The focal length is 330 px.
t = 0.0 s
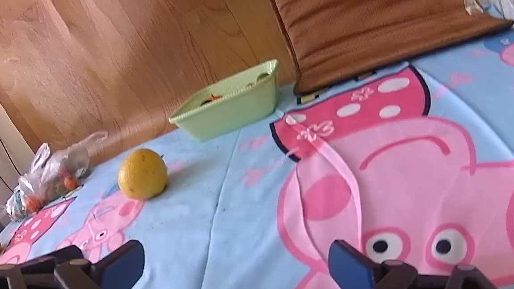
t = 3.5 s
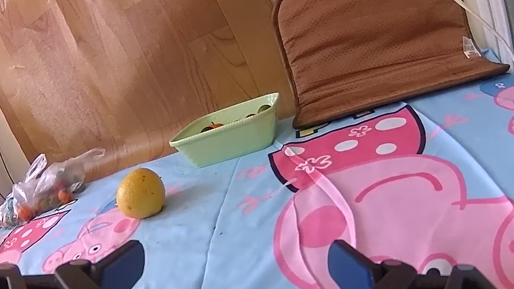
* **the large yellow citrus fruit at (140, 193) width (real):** 61 mm
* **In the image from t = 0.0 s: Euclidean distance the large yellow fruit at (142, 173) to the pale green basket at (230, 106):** 150 mm
